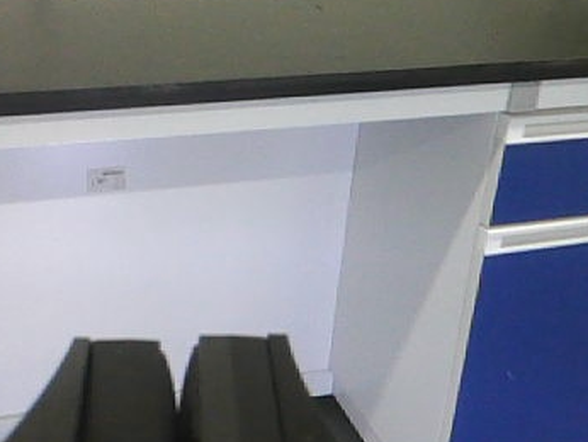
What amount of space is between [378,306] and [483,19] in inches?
18.92

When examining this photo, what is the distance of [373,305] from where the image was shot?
4.614ft

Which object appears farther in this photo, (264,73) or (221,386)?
(264,73)

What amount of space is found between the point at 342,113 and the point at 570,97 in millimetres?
287

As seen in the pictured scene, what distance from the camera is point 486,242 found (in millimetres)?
1110

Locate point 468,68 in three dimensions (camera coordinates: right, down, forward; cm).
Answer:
(19.1, -17.0, 96.5)

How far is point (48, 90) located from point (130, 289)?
61.9 centimetres

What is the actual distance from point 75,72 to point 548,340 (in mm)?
753

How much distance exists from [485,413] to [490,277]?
22.3 cm

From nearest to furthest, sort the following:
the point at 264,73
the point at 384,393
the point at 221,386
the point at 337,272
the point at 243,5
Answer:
the point at 221,386 → the point at 264,73 → the point at 243,5 → the point at 384,393 → the point at 337,272

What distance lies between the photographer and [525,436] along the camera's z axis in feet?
4.242

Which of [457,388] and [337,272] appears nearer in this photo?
[457,388]

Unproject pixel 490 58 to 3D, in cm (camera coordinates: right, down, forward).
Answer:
(21.9, -18.4, 98.2)

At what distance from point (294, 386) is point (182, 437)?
16mm

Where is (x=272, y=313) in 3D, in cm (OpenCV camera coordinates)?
(-3.8, 16.3, 149.5)

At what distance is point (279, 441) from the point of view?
9.3cm

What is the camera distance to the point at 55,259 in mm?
1283

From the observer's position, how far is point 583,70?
102.2 centimetres

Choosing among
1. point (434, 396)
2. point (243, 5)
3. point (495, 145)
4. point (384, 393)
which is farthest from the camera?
point (384, 393)

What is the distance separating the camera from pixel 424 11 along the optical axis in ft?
3.877

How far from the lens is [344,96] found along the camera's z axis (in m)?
0.938

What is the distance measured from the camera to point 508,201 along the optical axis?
1.095 meters

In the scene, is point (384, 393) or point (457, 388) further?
point (384, 393)
